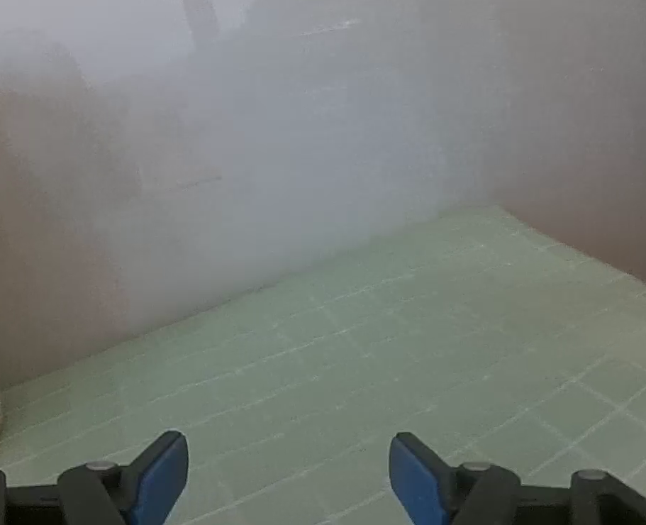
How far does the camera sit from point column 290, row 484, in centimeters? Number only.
22.9
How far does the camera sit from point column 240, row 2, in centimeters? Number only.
37.1
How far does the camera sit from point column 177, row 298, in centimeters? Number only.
41.4
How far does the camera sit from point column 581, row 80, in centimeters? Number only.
52.5
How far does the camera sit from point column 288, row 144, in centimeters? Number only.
41.8
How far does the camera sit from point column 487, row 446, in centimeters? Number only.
22.5
